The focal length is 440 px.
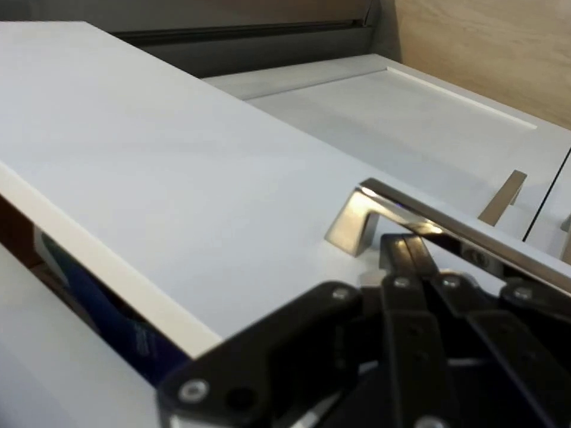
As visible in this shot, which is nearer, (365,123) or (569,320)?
(569,320)

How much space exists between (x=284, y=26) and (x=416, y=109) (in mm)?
239

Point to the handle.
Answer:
(468, 239)

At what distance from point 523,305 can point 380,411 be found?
5.5cm

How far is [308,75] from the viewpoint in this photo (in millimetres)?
629

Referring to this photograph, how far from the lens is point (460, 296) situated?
0.381ft

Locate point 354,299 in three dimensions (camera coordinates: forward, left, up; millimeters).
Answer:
(117, -19, -23)

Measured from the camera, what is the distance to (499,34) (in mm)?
793

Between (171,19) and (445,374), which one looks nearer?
(445,374)

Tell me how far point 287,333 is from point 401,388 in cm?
3.4

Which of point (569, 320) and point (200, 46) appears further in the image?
point (200, 46)

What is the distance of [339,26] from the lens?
0.810 m

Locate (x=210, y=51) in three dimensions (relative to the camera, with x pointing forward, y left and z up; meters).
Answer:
(0.565, 0.094, 0.207)

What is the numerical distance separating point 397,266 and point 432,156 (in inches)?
15.70

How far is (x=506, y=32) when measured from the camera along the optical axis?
0.786 meters

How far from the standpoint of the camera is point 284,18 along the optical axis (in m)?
0.658

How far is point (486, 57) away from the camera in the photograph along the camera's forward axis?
82.1 centimetres

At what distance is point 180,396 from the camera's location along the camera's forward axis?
8.5 cm
